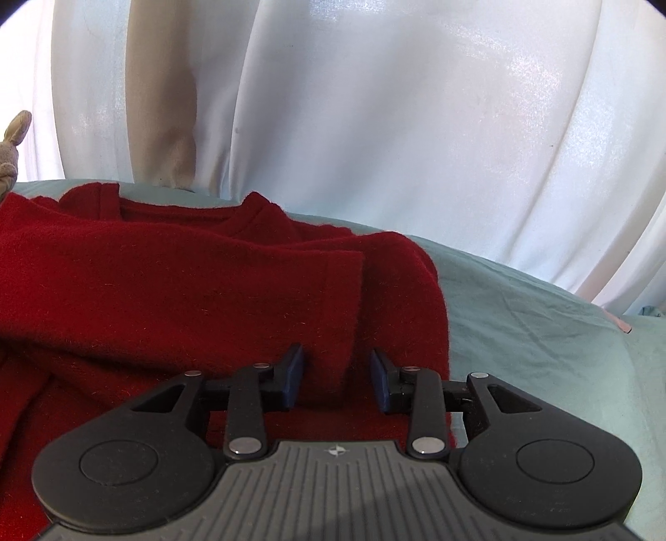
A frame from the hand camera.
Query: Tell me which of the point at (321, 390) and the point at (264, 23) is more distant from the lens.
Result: The point at (264, 23)
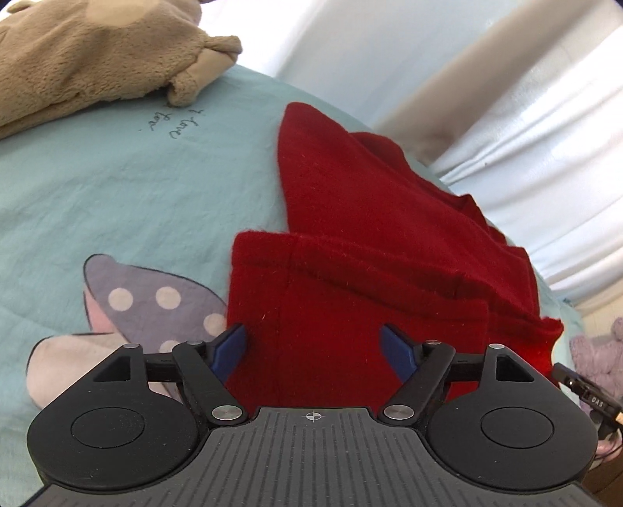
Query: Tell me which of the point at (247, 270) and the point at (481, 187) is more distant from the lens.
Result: The point at (481, 187)
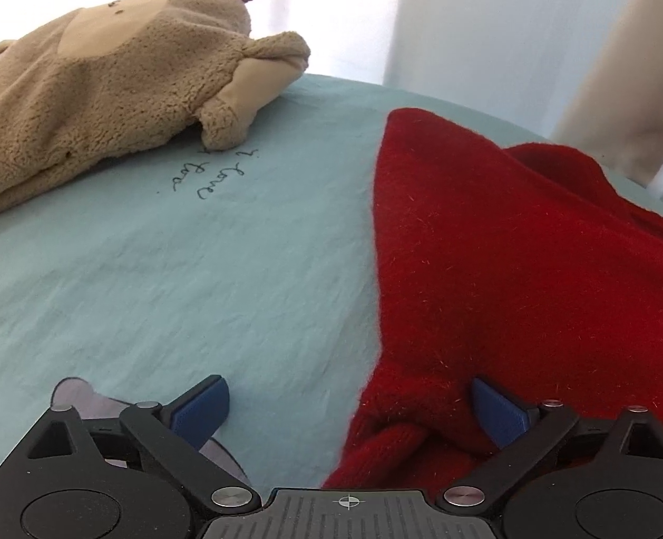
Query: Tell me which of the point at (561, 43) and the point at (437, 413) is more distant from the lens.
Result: The point at (561, 43)
